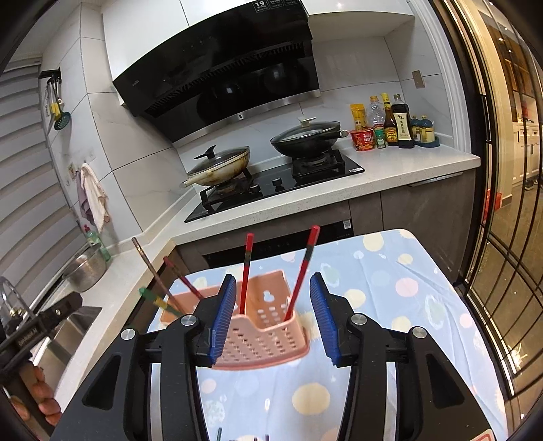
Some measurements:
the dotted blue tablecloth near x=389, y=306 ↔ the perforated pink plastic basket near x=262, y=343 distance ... 225 mm
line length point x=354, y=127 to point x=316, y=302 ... 1212 mm
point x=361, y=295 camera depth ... 354 mm
